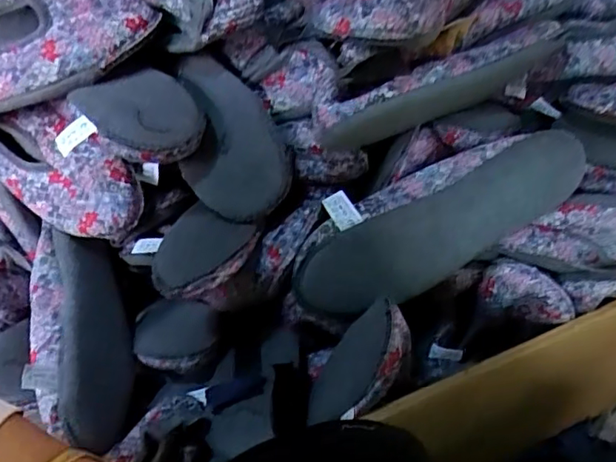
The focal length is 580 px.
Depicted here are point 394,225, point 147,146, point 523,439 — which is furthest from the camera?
point 523,439

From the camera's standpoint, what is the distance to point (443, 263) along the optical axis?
1.618ft

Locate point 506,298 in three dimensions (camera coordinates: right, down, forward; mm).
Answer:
(180, 61, 532)

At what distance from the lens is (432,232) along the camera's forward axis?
1.569 feet

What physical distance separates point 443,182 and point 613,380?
35.7 centimetres

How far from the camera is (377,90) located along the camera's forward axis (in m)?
0.460

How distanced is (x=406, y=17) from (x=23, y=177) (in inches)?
13.81

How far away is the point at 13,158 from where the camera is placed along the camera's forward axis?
0.508 m

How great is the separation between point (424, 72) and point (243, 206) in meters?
0.182

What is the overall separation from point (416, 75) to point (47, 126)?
0.315 metres

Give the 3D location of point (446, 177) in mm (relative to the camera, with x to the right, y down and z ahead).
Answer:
(115, -45, 487)

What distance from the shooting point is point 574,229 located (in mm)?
505

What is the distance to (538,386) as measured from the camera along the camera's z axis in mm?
574

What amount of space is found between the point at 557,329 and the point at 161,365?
1.197 feet

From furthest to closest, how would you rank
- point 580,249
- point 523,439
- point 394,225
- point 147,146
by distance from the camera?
1. point 523,439
2. point 580,249
3. point 394,225
4. point 147,146

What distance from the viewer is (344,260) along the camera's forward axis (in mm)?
477

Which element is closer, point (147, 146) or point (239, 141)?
point (147, 146)

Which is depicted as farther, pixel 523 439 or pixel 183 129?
pixel 523 439

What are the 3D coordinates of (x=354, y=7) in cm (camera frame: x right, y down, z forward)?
(3.3, -15.8, 41.2)

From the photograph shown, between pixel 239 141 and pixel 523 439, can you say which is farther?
pixel 523 439

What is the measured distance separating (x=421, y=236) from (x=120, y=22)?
0.287 metres

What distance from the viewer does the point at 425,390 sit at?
487 mm

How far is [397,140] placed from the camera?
524 mm
